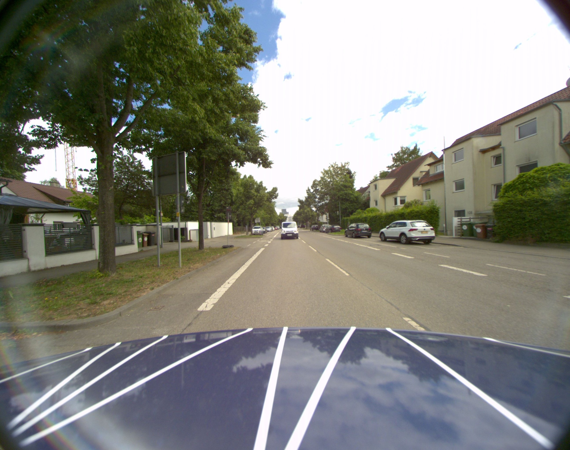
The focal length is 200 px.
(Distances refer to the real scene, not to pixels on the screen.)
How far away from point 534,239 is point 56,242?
2188 centimetres

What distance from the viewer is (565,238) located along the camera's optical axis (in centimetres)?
901

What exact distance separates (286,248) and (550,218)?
1351 cm

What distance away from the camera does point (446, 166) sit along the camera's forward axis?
19.8m

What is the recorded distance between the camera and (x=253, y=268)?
795 centimetres

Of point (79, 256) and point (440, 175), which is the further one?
point (440, 175)

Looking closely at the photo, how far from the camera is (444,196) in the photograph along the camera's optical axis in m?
21.6

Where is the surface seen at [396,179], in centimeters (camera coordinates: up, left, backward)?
(787, -1822, -3308)

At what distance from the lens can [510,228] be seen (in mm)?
11084

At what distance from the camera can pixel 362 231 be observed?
1999 centimetres

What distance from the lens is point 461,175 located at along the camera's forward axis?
1834cm

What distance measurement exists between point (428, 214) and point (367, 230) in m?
5.18

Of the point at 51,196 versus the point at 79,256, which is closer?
the point at 79,256

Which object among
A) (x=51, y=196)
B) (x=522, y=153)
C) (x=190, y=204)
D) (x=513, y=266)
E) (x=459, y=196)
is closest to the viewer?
(x=513, y=266)

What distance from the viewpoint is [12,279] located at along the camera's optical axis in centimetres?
672

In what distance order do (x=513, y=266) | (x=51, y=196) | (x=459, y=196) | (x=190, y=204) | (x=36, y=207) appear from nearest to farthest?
(x=513, y=266) → (x=36, y=207) → (x=459, y=196) → (x=51, y=196) → (x=190, y=204)

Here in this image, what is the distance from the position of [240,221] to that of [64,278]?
34.1 metres

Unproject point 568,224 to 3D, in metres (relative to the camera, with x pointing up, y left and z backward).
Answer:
(0.13, -12.53, -8.89)

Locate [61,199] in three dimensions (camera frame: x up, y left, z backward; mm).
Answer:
(3612, 29017, -25907)

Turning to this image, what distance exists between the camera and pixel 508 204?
1115 cm

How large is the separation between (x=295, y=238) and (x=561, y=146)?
68.8 feet

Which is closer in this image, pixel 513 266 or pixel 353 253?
pixel 513 266

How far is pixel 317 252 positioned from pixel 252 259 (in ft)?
12.9
